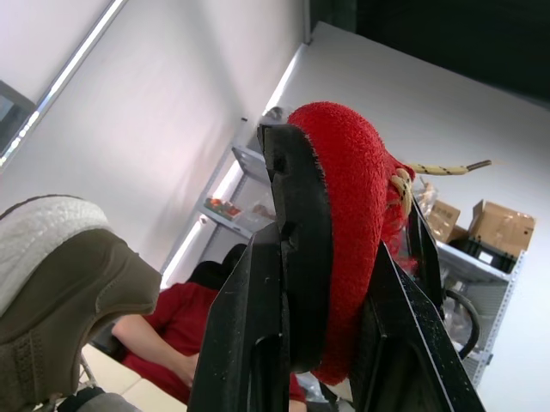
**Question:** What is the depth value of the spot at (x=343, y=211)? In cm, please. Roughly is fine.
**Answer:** The range from the camera to the spot at (x=343, y=211) is 7 cm.

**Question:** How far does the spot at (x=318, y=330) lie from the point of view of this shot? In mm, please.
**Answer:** The distance from the camera to the spot at (x=318, y=330) is 67 mm.

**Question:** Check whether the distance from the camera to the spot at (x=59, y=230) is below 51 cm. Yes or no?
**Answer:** Yes.

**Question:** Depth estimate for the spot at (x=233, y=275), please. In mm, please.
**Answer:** From where the picture was taken, the spot at (x=233, y=275) is about 73 mm away.

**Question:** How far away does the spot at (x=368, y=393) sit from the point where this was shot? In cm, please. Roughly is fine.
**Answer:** The range from the camera to the spot at (x=368, y=393) is 6 cm.

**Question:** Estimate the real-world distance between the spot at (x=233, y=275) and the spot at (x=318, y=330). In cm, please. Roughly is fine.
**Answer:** The distance from the spot at (x=233, y=275) to the spot at (x=318, y=330) is 2 cm.

